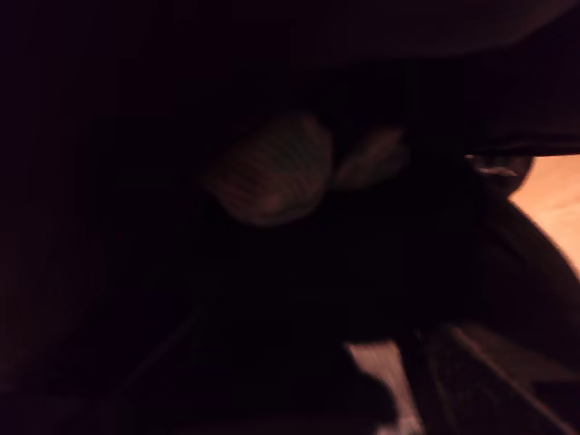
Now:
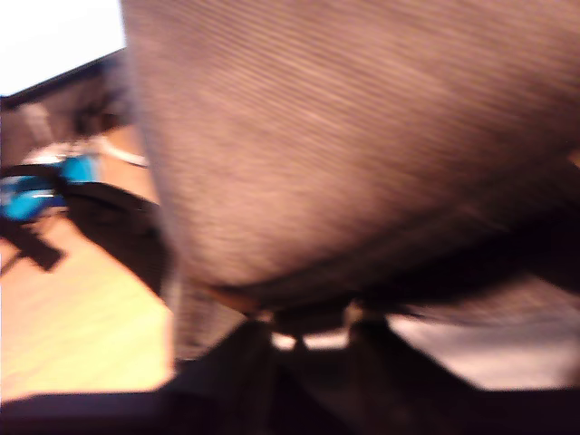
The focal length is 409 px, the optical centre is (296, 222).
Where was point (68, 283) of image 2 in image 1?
out of view
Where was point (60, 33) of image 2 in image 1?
out of view
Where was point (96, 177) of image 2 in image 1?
out of view
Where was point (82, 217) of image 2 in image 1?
out of view
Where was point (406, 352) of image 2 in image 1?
on the gripper
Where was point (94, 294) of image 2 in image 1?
out of view
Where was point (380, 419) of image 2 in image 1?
on the gripper
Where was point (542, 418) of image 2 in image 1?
on the gripper
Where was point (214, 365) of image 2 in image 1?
on the gripper
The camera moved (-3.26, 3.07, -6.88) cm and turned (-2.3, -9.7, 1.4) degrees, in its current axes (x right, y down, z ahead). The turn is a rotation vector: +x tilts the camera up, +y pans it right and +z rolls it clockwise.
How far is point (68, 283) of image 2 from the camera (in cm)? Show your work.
Match in image 1: out of view, so can't triangulate
Depth by eye ≈ 42.8 cm
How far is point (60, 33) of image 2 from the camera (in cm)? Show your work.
Match in image 1: out of view, so can't triangulate
Depth by eye ≈ 40.6 cm
